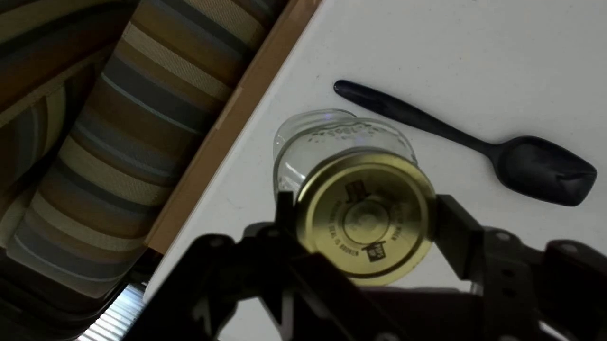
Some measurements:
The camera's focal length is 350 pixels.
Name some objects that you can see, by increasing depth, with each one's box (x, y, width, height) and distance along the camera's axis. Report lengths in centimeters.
1. black plastic spoon: [334, 80, 263, 126]; 31.8 cm
2. striped cushion: [8, 0, 276, 297]; 34.4 cm
3. striped cushion: [0, 0, 134, 248]; 34.7 cm

